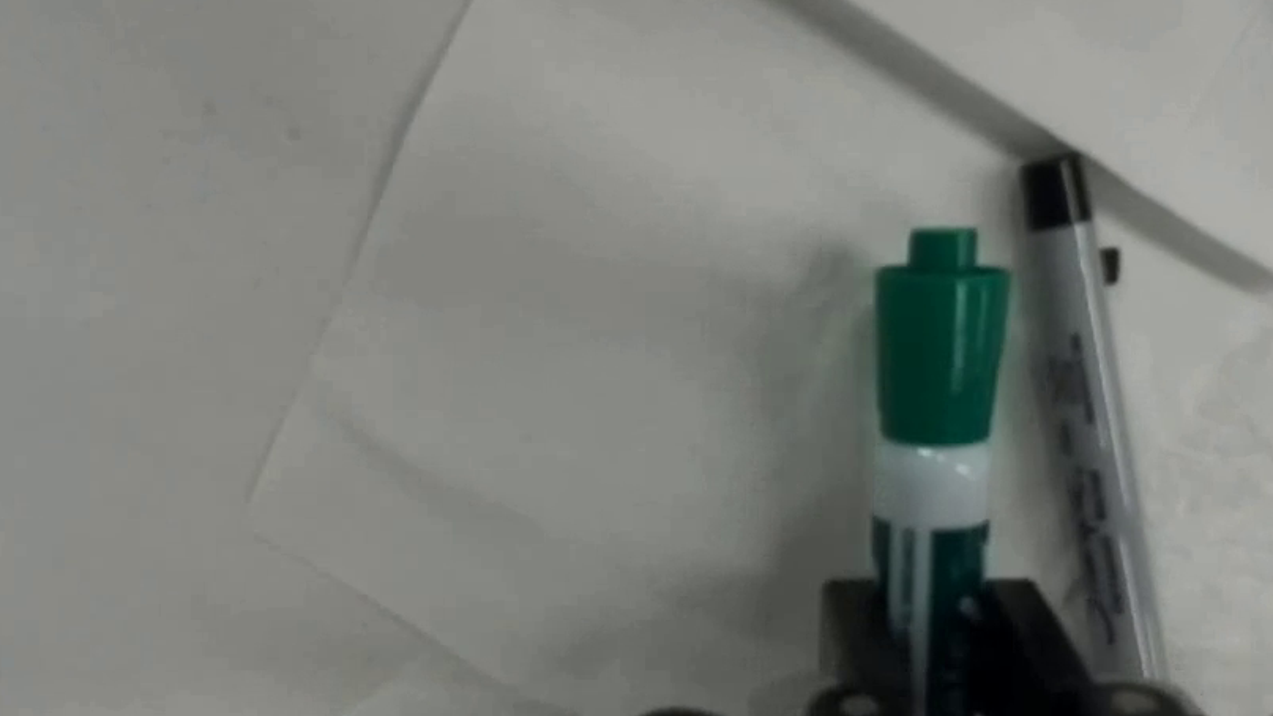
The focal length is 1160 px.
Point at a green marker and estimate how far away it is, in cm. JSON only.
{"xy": [942, 295], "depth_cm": 14.9}
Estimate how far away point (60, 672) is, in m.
0.204
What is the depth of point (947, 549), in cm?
16.0
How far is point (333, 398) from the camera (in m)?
0.186
